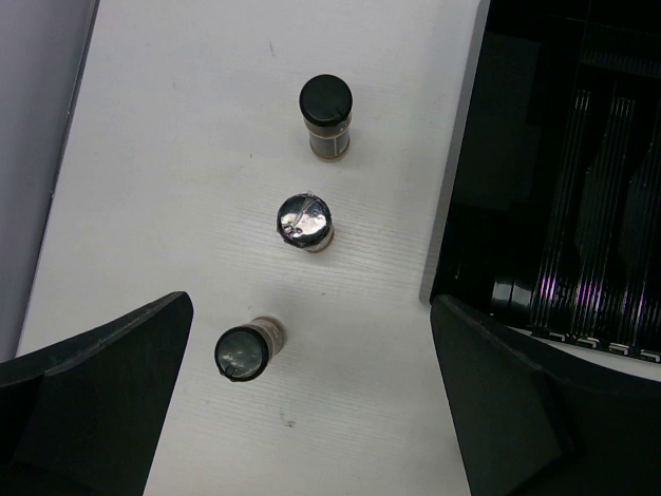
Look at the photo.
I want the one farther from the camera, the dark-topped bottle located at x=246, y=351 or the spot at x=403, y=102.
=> spot at x=403, y=102
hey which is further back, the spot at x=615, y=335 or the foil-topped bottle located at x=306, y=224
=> spot at x=615, y=335
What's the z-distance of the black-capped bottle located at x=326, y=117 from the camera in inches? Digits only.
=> 12.4
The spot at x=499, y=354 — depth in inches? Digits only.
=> 3.7
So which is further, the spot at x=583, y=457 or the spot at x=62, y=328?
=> spot at x=62, y=328
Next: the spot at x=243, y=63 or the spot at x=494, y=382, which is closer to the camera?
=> spot at x=494, y=382
